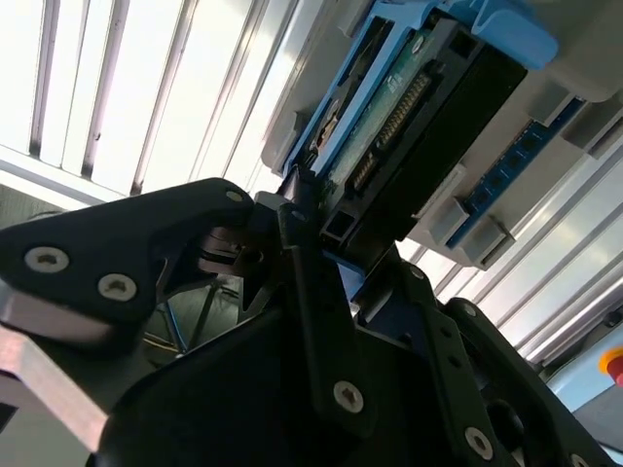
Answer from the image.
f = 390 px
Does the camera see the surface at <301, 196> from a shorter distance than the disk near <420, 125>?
No.

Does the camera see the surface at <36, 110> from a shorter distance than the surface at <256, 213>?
No.

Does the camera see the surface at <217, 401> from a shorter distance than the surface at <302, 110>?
Yes.

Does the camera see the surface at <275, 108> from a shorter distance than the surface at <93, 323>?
No.

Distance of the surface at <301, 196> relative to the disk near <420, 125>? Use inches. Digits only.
1.9

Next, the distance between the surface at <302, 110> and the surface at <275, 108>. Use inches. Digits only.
0.8

